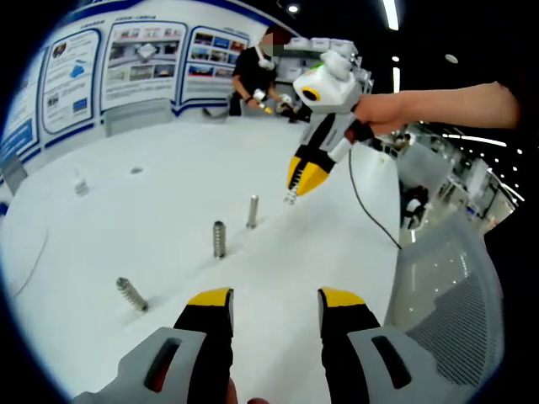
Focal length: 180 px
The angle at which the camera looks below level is 34°.
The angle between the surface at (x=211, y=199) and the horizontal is 0°.
